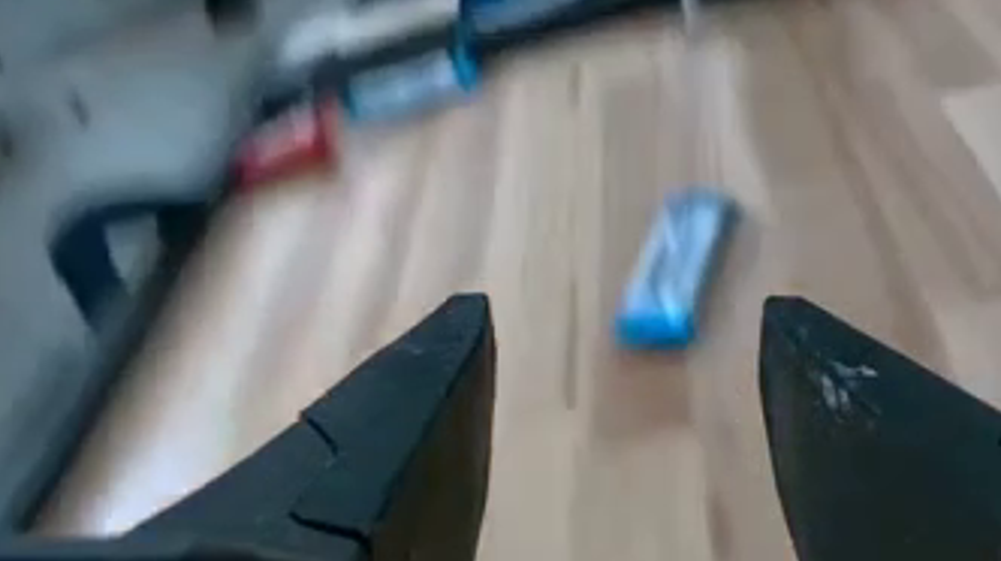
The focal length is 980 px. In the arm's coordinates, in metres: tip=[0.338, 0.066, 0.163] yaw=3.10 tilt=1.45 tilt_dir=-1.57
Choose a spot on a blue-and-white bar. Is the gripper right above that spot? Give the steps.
Blue-and-white bar: pixel (676, 266)
Where the gripper would land: below the image
Gap right in the image ≈ -0.012 m
Gap up in the image ≈ 0.252 m
Image right, in the arm's axes = (cos(yaw), sin(yaw)) = (cos(3.10), sin(3.10)) = (-0.999, 0.042)
Image up, in the arm's axes = (-sin(yaw), cos(yaw)) = (-0.042, -0.999)
Move = gap right × image right + gap up × image up = -0.012 × (-0.999, 0.042) + 0.252 × (-0.042, -0.999) = (0.001, -0.252) m
Target = tip + move = (0.338, 0.066) + (0.001, -0.252) = (0.339, -0.186) m
Distance to move = √(0.001² + (-0.252)²) = 0.252 m
Lined up (within 0.02 m)? 0.252 ≥ 0.02, so no
